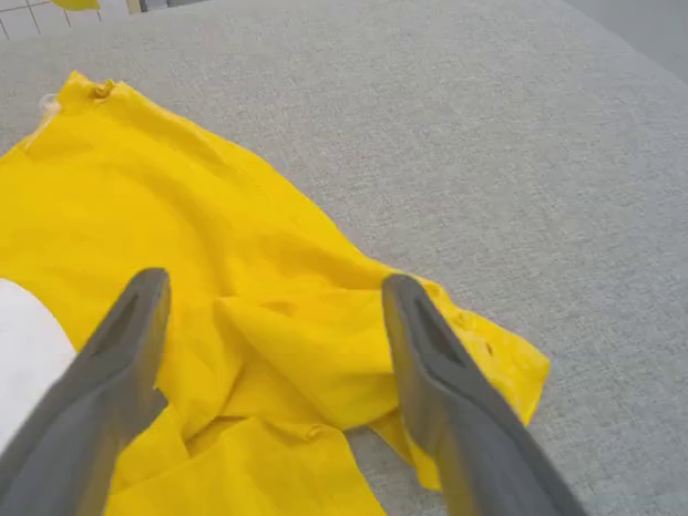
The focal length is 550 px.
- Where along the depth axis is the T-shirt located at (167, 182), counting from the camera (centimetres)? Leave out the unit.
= 24.7
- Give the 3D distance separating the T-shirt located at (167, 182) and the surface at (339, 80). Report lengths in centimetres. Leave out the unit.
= 13.8
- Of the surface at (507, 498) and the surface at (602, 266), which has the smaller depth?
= surface at (507, 498)
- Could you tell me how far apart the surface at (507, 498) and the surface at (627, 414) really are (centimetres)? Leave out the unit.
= 18.7
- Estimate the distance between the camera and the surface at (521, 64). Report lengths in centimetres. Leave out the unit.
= 36.1
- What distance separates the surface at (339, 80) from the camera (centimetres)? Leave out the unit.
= 33.4
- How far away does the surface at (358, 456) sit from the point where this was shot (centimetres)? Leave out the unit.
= 19.3
